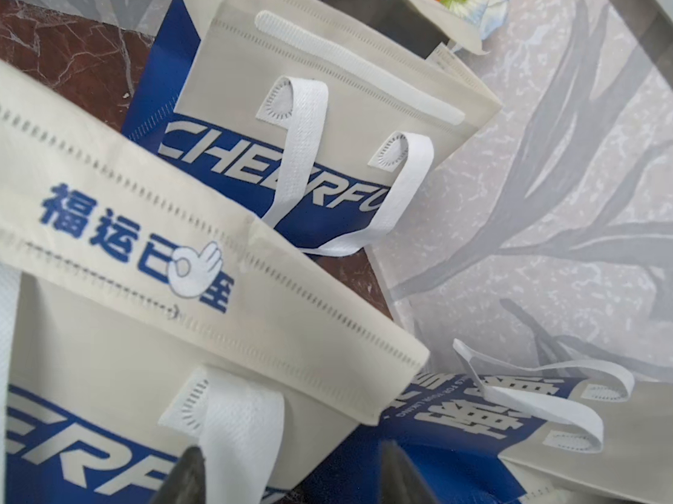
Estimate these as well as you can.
From the viewpoint of this photo, point 177,490 is 7.8 cm away.
From the viewpoint of this photo, point 376,271 is 60.9 cm away.
From the viewpoint of this photo, point 58,248 is 8.9 cm away.
